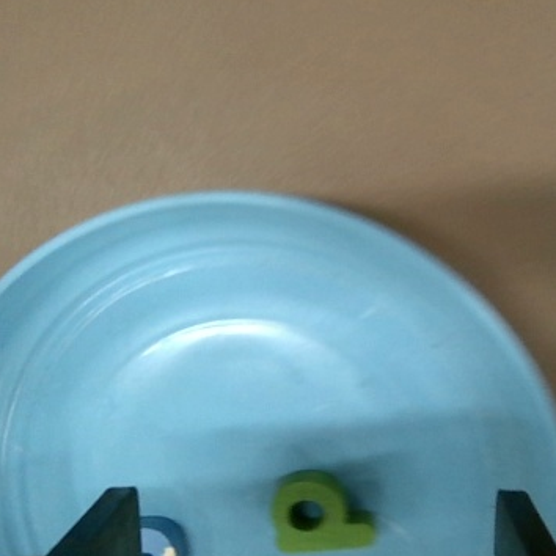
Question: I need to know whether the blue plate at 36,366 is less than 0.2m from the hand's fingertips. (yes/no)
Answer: yes

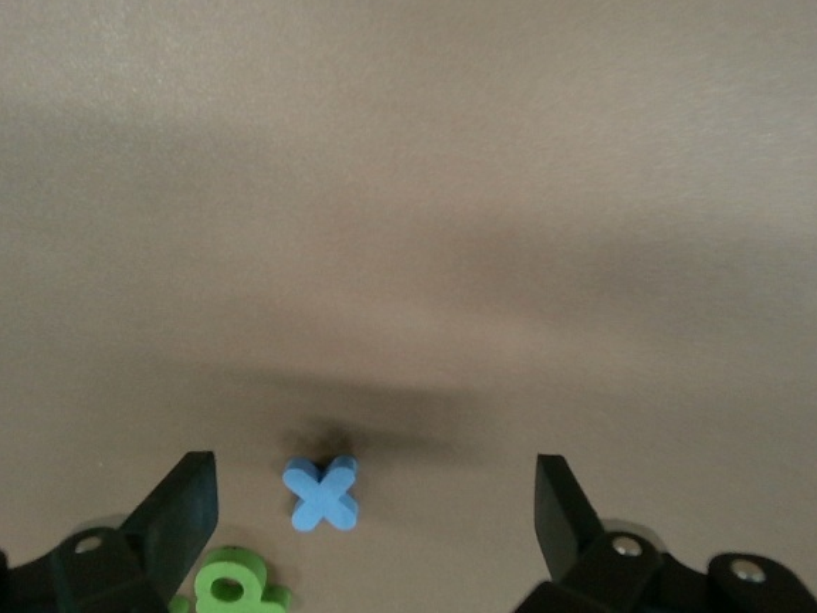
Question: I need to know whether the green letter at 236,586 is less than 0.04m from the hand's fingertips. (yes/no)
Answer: no

